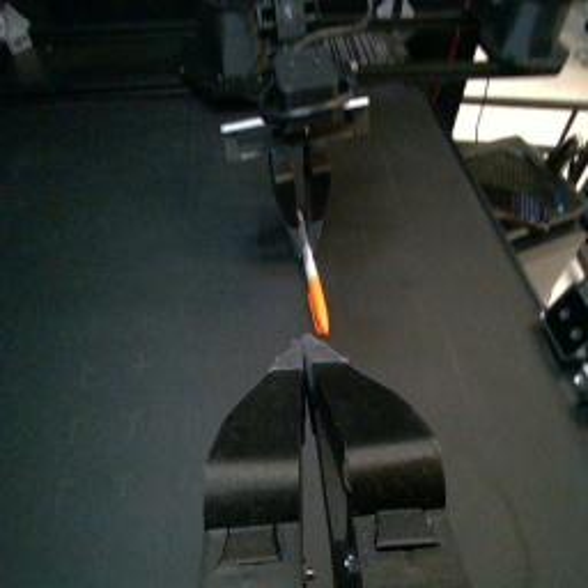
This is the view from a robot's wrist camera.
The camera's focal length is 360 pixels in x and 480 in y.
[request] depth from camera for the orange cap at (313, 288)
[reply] approx. 37.0 cm
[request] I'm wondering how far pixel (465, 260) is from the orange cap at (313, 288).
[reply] approx. 18.8 cm
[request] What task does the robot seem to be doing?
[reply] Handling a marker, perhaps passing it between two grippers
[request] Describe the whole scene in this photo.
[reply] Two black grippers with grey tips face each other over a dark tabletop, and the far one holds a white and orange marker pointing toward the near one. Dark robot hardware stands at the back of the table. On the right, past the table's edge, there is a bright area with a dark tray-like container and some clutter.
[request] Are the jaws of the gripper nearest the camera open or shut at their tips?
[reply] The tips of the near gripper's jaws are shut or very nearly touching.
